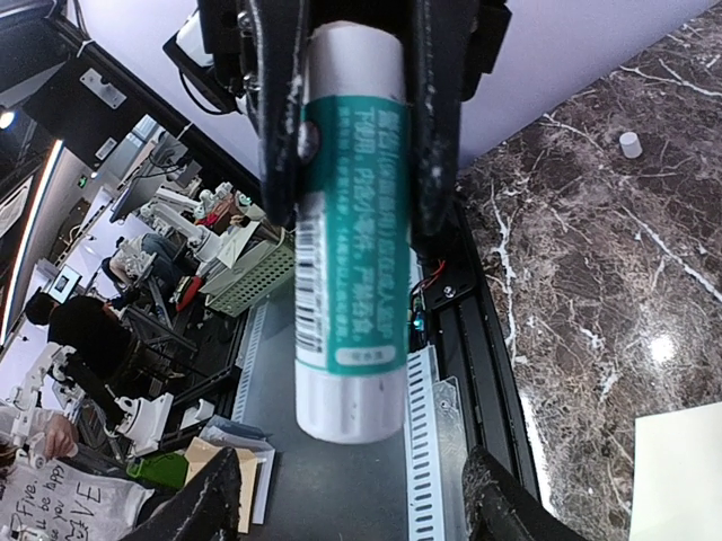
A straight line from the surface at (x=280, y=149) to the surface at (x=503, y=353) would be 353mm long.
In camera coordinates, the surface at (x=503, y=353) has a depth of 357mm.
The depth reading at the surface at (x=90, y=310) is 2184mm.
